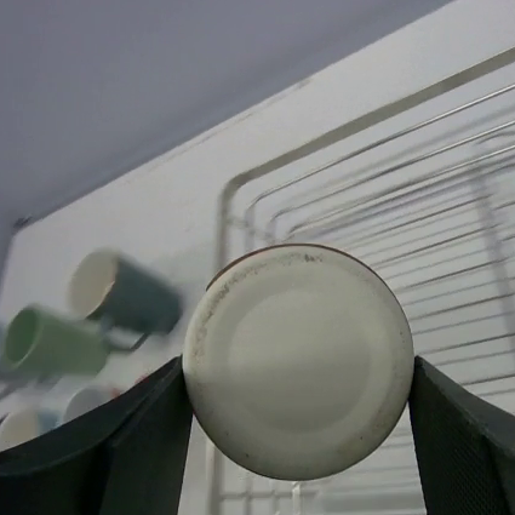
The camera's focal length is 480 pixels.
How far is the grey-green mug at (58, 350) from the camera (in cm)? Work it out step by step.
Physical size ≈ 7.2 cm
Edge pixels: (58, 315), (58, 373)
Size in the image = 373 - 315 = 58 px
Distance from the camera = focal length * physical size / size in the image = 480 * 7.2 / 58 = 59.6 cm
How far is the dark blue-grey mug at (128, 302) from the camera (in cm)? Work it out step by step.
Physical size ≈ 12.0 cm
Edge pixels: (82, 262), (163, 333)
Size in the image = sqrt((163 - 82)^2 + (333 - 262)^2) = 108 px
Distance from the camera = focal length * physical size / size in the image = 480 * 12.0 / 108 = 53.3 cm
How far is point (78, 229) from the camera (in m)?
0.779
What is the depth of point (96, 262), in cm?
52.3
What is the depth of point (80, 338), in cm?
59.0
